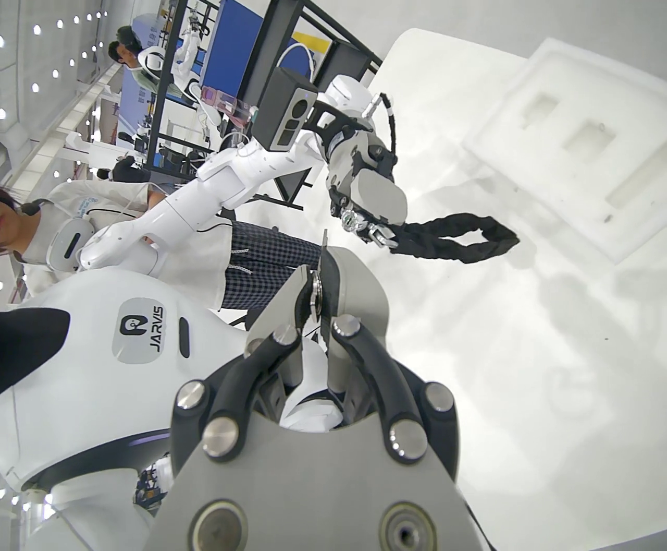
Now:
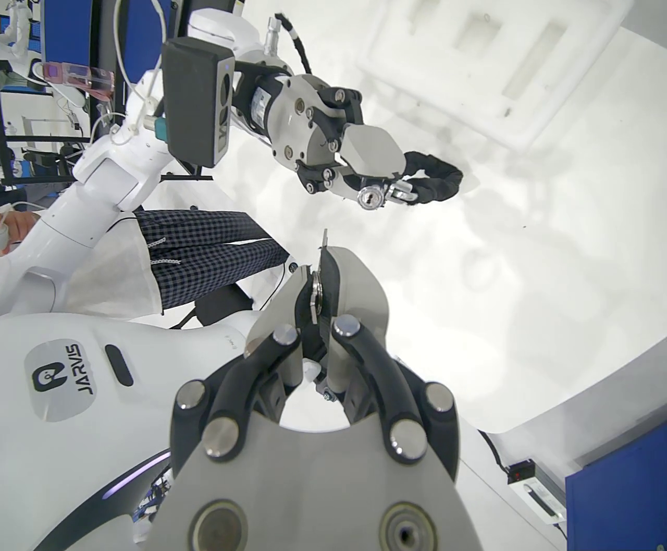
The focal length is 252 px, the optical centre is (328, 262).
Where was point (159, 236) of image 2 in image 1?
[243, 246]
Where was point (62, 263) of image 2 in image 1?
[170, 241]
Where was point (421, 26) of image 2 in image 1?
[534, 124]
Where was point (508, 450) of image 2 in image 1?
out of view
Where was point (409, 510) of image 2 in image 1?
on the gripper
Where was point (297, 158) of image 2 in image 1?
moved
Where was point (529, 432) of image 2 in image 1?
out of view
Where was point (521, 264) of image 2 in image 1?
[595, 378]
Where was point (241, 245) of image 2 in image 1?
hidden
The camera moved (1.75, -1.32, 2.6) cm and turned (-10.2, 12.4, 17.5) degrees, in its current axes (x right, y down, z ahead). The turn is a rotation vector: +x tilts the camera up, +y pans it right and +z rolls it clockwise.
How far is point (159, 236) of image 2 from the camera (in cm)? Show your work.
Same point in image 1: (243, 246)
Lens distortion: small
Corrected for the turn = (243, 246) rotated by (10.2, -12.4, -17.5) degrees = (166, 235)
Parallax in x = 166 − 159 = 7 px, too small to triangulate
Depth by eye ≈ 80.8 cm
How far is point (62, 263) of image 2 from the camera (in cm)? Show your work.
Same point in image 1: (170, 241)
Lens distortion: too large to triangulate
Depth by eye ≈ 43.7 cm
